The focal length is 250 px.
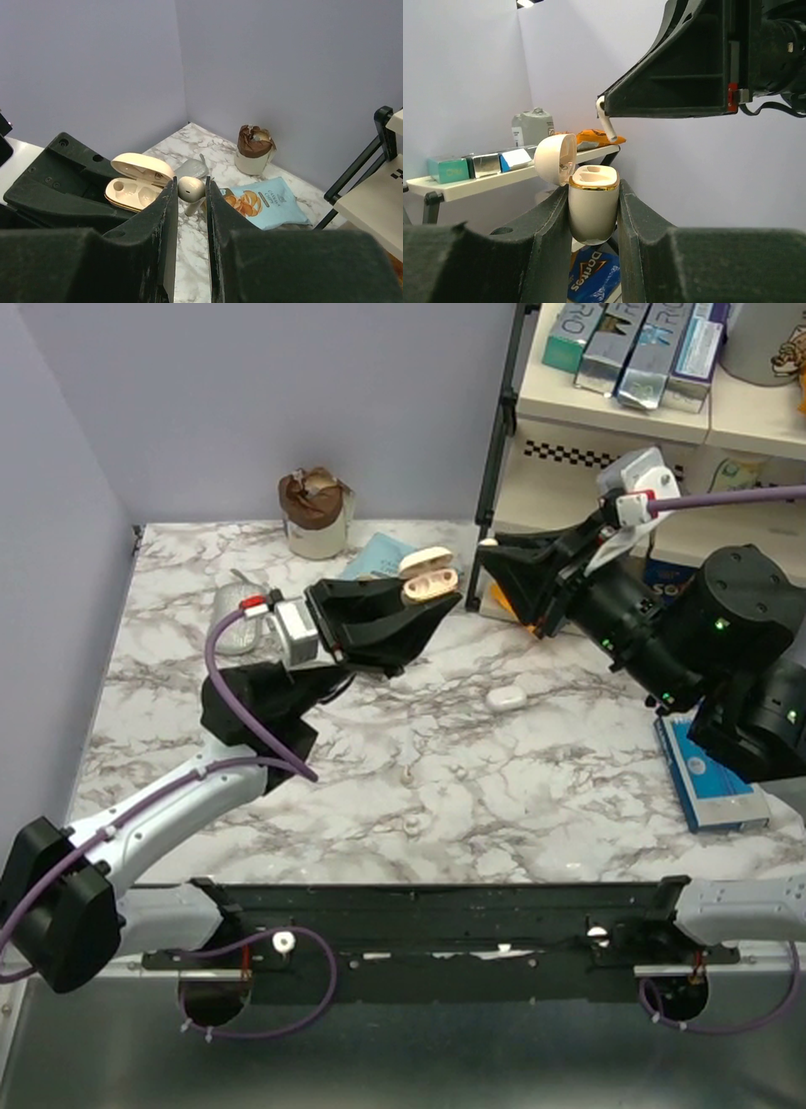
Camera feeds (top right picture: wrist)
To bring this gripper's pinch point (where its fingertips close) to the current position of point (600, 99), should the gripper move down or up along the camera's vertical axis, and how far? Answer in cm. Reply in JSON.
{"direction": "up", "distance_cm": 5.6}

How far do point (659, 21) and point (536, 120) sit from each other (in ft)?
1.42

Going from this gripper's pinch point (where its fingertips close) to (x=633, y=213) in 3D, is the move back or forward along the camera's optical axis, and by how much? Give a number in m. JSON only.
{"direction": "back", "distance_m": 0.058}

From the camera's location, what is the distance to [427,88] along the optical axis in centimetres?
59.3

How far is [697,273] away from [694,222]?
2.541 feet

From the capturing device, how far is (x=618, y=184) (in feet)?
0.37

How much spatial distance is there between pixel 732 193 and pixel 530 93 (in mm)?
722

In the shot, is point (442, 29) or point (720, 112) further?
point (442, 29)

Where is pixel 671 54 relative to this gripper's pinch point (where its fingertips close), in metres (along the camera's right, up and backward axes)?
(0.050, 0.086, -0.016)

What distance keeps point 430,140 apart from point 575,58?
0.48m

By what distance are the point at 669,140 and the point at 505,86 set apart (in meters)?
0.54

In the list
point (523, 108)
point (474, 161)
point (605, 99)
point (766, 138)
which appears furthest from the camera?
point (523, 108)

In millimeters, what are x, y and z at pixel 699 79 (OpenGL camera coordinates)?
(63, 51, -166)

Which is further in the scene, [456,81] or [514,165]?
[456,81]

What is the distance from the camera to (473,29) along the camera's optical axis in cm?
71.1

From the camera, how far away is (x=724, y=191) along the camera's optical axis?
0.69 metres

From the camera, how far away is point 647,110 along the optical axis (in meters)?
0.16

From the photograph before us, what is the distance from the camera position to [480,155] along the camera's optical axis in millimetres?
472

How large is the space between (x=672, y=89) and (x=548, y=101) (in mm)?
773

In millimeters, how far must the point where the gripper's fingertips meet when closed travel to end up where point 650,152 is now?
640

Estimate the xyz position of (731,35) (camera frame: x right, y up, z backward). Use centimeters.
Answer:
(8.3, 7.9, -16.3)

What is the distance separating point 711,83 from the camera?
166 mm

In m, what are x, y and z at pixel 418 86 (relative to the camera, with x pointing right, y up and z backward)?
(-0.444, 0.162, -0.578)

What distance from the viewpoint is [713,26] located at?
0.16 m

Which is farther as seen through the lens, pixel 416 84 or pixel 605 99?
pixel 416 84

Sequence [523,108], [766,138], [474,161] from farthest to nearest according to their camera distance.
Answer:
[523,108]
[766,138]
[474,161]

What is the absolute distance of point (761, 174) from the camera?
2.101 ft
